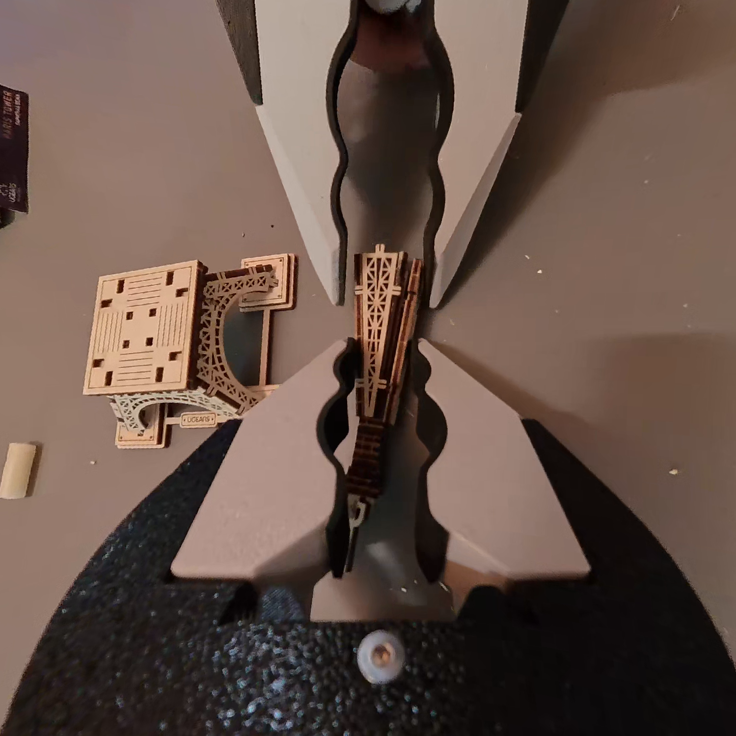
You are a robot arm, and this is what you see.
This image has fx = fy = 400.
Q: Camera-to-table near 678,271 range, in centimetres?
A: 13.3 centimetres
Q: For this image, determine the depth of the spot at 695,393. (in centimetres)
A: 12.3 centimetres
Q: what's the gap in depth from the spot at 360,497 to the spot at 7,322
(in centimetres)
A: 9.0 centimetres
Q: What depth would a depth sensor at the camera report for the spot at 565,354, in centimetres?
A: 13.8 centimetres
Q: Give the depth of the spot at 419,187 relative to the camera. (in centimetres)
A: 17.0 centimetres
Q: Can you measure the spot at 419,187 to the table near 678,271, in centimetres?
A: 10.2 centimetres
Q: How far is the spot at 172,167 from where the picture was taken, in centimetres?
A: 21.6 centimetres
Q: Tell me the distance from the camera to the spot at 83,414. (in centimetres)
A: 19.7 centimetres
